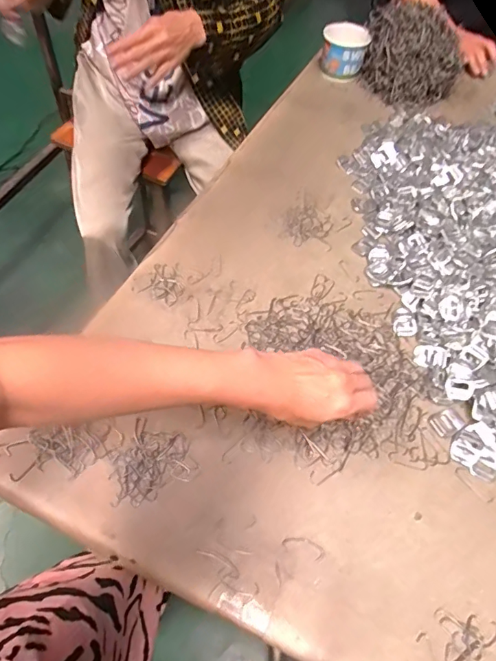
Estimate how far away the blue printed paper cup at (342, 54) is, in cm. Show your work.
Endpoints: (344, 21), (344, 80)
Actual span ≈ 12.0 cm
Span in the image = 80 - 21 = 59 px
Focal length ≈ 450 px
Depth = focal length × actual span / span in the image = 450 × 12.0 / 59 = 91.5 cm
